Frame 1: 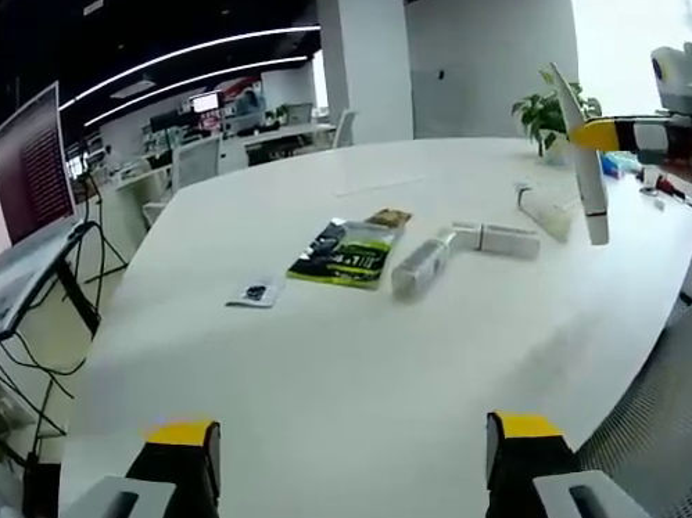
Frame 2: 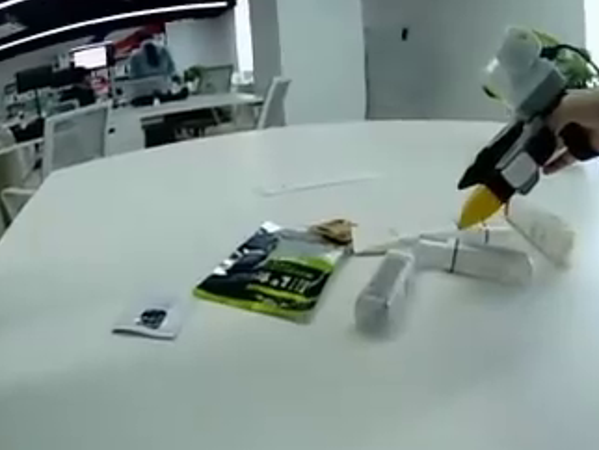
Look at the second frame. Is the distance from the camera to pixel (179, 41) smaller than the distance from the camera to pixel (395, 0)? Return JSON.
{"value": false}
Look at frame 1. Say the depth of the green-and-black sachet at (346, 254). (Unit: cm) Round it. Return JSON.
{"value_cm": 38}
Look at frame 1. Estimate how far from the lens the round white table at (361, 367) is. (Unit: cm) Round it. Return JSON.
{"value_cm": 23}
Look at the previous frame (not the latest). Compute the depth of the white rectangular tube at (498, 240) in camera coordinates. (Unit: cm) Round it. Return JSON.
{"value_cm": 35}
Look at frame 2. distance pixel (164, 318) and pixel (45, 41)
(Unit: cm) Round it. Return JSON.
{"value_cm": 657}
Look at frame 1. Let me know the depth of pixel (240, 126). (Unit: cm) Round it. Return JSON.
{"value_cm": 334}
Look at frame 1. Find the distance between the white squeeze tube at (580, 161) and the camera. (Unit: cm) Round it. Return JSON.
{"value_cm": 20}
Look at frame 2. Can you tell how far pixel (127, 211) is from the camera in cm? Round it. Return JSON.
{"value_cm": 59}
